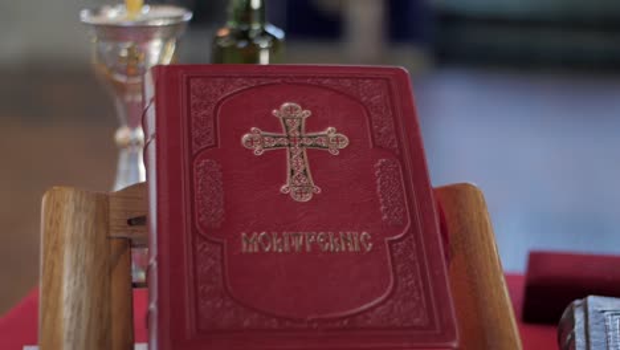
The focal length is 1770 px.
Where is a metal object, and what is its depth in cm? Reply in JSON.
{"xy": [127, 77], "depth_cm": 143.1}
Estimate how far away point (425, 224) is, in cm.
103.5
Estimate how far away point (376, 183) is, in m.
1.04
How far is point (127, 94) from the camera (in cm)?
145.7
